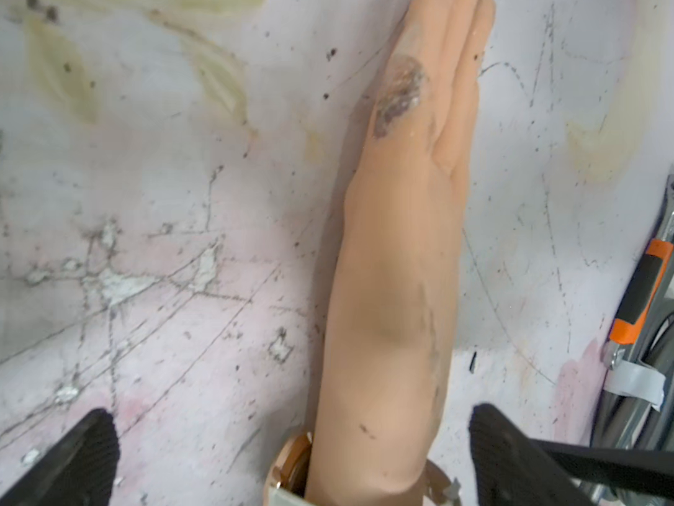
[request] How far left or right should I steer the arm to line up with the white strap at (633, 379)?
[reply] From here, 286 mm right.
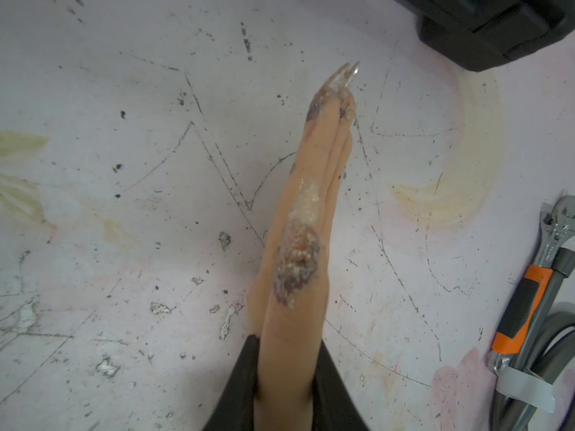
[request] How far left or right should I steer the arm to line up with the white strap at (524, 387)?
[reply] From here, 246 mm right.
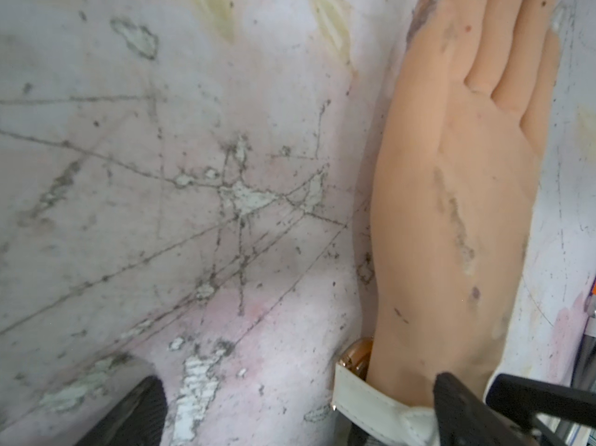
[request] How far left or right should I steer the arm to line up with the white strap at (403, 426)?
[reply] From here, 35 mm right.
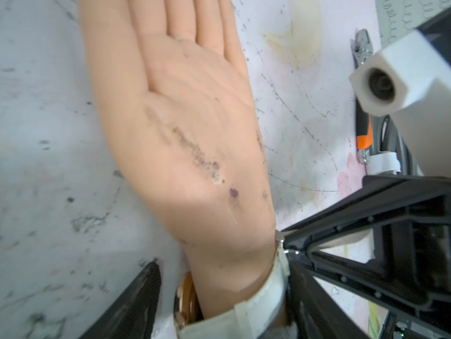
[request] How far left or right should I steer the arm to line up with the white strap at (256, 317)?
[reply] From here, 14 mm right.
